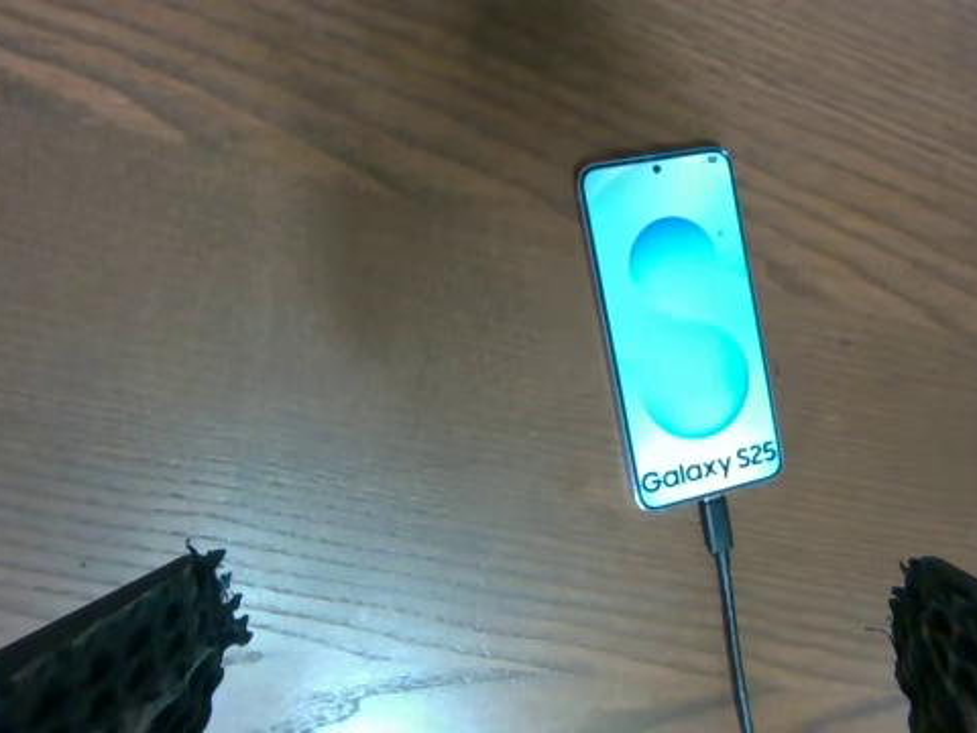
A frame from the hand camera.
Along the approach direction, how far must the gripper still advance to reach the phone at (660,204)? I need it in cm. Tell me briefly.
Roughly 21 centimeters.
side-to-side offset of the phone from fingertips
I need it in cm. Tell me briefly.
For the phone: 5 centimeters right.
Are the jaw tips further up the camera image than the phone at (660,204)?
No.
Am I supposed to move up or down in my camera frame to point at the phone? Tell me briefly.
Up in the wrist-cam view.
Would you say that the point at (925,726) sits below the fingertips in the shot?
Yes.
